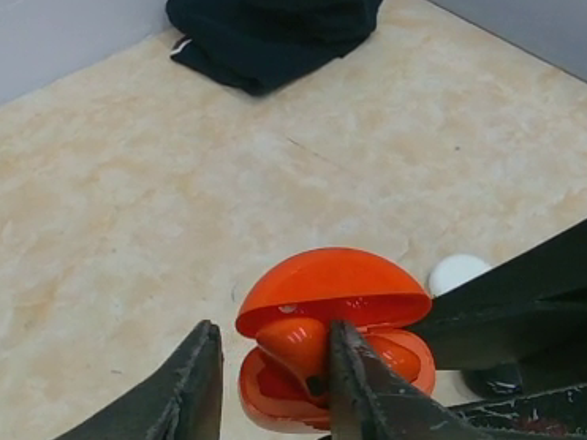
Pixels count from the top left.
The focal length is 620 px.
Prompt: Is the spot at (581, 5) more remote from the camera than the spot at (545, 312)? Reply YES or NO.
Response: YES

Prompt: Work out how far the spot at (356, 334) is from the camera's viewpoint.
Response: About 0.137 meters.

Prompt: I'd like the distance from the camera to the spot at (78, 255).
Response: Maybe 0.490 meters.

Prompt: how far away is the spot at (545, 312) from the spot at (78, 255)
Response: Roughly 0.410 meters in a straight line.

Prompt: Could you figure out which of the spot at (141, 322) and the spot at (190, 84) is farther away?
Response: It's the spot at (190, 84).

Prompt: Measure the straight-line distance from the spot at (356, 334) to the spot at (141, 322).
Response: Just about 0.340 meters.

